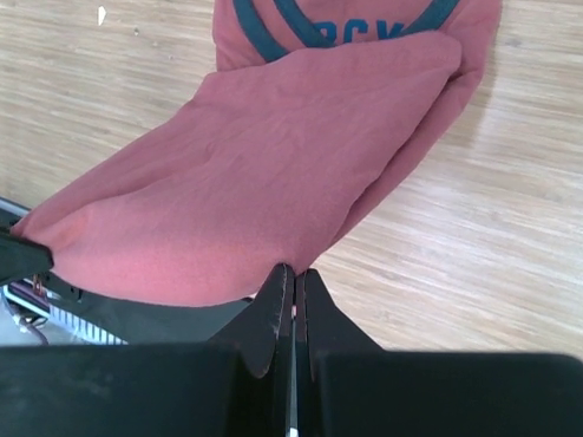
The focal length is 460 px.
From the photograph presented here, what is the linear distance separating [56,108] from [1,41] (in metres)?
0.105

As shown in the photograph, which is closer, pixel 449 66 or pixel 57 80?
pixel 449 66

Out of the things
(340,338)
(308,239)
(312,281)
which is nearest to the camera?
(340,338)

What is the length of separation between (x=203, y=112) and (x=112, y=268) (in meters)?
0.163

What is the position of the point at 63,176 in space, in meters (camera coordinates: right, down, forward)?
(-0.252, -0.046, 0.513)

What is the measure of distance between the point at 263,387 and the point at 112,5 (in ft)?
1.556

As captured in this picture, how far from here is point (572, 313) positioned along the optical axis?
1.014 ft

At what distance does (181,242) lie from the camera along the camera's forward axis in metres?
0.186

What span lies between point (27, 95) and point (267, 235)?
0.468 metres

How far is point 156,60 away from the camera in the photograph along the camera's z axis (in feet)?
1.392

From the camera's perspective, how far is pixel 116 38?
440 millimetres

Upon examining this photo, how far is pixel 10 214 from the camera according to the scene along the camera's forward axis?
555 mm

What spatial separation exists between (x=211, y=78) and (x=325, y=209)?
0.224 meters

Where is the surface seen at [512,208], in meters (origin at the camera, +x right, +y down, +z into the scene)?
(0.153, -0.007, 0.313)

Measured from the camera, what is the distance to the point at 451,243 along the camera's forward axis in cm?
33.7

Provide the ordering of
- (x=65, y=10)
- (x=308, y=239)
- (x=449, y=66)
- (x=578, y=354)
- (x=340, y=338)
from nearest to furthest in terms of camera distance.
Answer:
(x=340, y=338) < (x=308, y=239) < (x=449, y=66) < (x=578, y=354) < (x=65, y=10)

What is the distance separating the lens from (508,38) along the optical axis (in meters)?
0.294

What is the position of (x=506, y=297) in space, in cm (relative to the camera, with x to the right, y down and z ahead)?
(15.5, 5.6, 32.7)

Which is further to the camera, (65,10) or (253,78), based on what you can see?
(65,10)

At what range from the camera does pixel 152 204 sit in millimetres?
213

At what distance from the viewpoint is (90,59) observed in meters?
0.460

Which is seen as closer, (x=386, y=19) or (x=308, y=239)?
(x=308, y=239)

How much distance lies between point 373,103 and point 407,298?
0.526ft
